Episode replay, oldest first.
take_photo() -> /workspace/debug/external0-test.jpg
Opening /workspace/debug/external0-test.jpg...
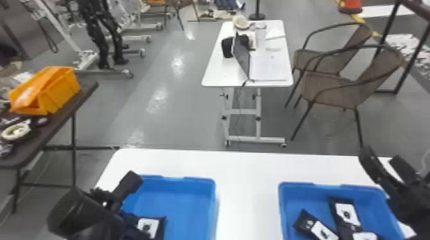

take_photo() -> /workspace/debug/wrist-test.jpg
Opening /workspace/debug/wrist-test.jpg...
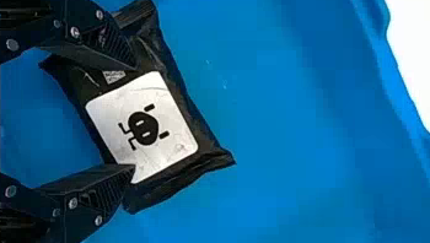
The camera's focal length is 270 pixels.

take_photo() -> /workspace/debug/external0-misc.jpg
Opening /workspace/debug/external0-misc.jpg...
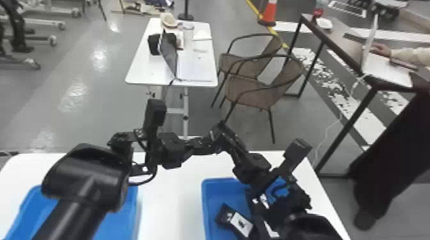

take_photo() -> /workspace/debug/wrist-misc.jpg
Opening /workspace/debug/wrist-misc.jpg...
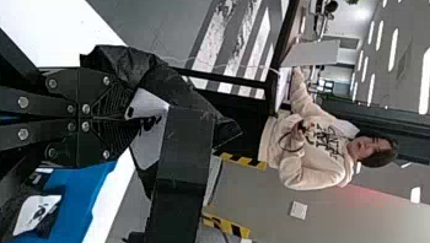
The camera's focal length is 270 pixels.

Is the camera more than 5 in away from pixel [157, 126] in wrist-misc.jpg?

yes

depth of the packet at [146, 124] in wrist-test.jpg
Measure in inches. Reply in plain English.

I'd estimate 7.2 in.

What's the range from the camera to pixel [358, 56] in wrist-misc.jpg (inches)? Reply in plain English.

Maybe 368.3 in.

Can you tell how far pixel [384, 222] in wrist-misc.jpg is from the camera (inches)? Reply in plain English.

81.6 in.

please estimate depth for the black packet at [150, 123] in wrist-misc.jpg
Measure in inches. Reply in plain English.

8.8 in or so.

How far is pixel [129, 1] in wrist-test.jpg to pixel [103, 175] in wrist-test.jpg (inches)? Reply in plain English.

Around 5.0 in.

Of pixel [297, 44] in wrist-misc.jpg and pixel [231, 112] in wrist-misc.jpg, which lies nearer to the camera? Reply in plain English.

That would be pixel [297, 44] in wrist-misc.jpg.

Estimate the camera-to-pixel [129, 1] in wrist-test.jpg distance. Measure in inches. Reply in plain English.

That's 7.6 in.

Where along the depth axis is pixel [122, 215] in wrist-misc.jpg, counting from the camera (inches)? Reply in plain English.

Looks like 81.7 in.

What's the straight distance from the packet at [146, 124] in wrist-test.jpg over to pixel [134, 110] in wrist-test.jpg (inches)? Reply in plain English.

Close to 0.5 in.

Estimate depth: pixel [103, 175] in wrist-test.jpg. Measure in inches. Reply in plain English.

Looks like 5.6 in.

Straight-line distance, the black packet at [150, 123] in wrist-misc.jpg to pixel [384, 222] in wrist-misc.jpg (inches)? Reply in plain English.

Estimated: 96.8 in.

